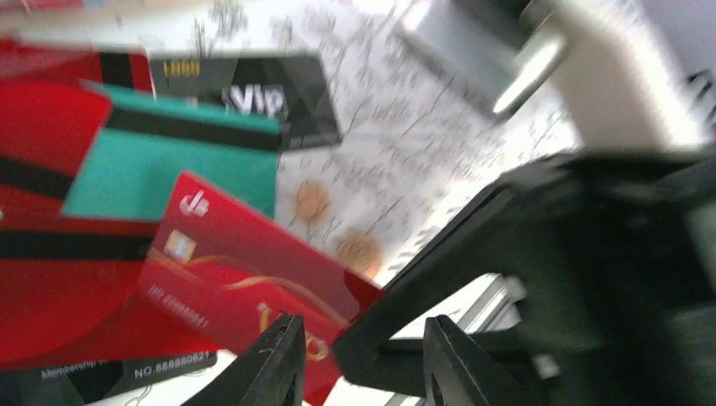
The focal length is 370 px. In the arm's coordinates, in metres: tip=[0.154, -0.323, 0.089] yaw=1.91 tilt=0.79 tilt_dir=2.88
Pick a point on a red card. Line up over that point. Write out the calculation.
Red card: pixel (232, 272)
Where the gripper would land: (319, 321)
Error right in the image ~ -0.027 m
Error up in the image ~ 0.016 m
Image right, in the arm's axes = (cos(yaw), sin(yaw)) = (cos(1.91), sin(1.91)) = (-0.333, 0.943)
Image up, in the arm's axes = (-sin(yaw), cos(yaw)) = (-0.943, -0.333)
Move = error right * image right + error up * image up = -0.027 * (-0.333, 0.943) + 0.016 * (-0.943, -0.333) = (-0.006, -0.031) m
New position = tip + move = (0.154, -0.323) + (-0.006, -0.031) = (0.148, -0.354) m
Distance to move = sqrt((-0.006)**2 + (-0.031)**2) = 0.032 m
Lined up before moving (within 0.02 m)? 0.032 >= 0.02, so no
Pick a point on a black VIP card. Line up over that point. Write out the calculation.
Black VIP card: pixel (272, 86)
Where the gripper would land: (319, 321)
Error right in the image ~ -0.006 m
Error up in the image ~ 0.109 m
Image right, in the arm's axes = (cos(yaw), sin(yaw)) = (cos(1.91), sin(1.91)) = (-0.333, 0.943)
Image up, in the arm's axes = (-sin(yaw), cos(yaw)) = (-0.943, -0.333)
Move = error right * image right + error up * image up = -0.006 * (-0.333, 0.943) + 0.109 * (-0.943, -0.333) = (-0.101, -0.042) m
New position = tip + move = (0.154, -0.323) + (-0.101, -0.042) = (0.053, -0.365) m
Distance to move = sqrt((-0.101)**2 + (-0.042)**2) = 0.109 m
Lined up before moving (within 0.02 m)? 0.109 >= 0.02, so no
